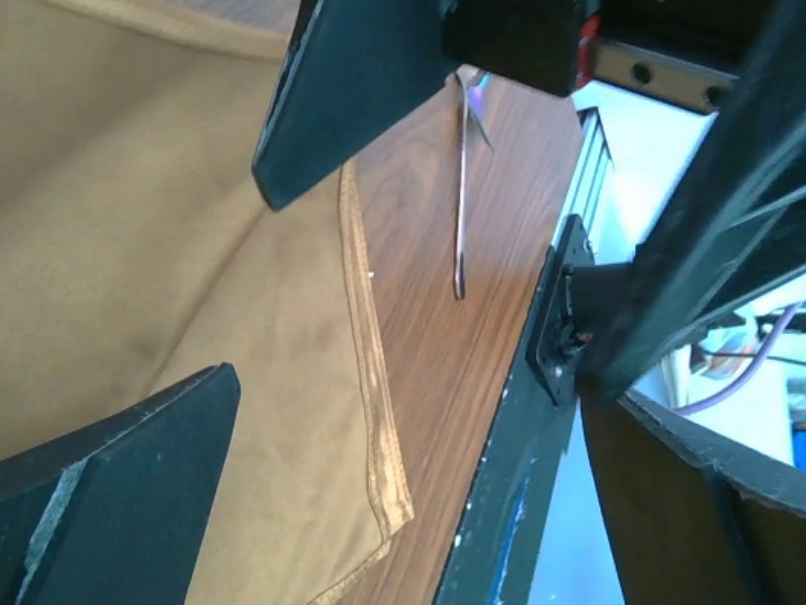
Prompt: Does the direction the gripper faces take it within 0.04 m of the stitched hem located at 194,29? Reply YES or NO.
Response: NO

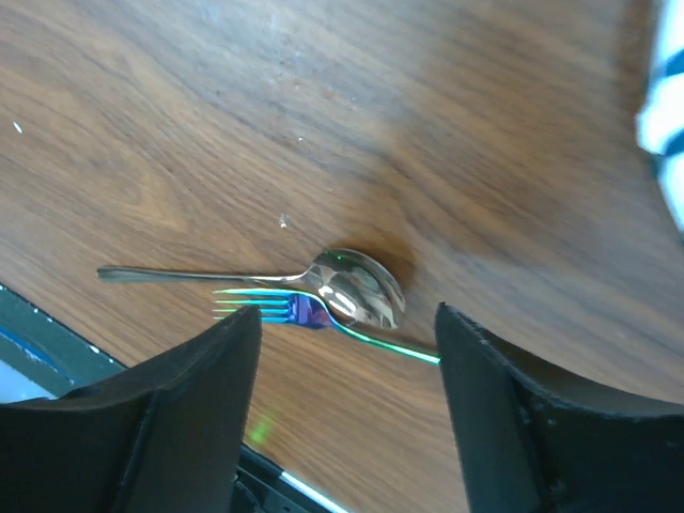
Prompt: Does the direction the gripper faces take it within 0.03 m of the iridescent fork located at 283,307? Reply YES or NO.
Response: NO

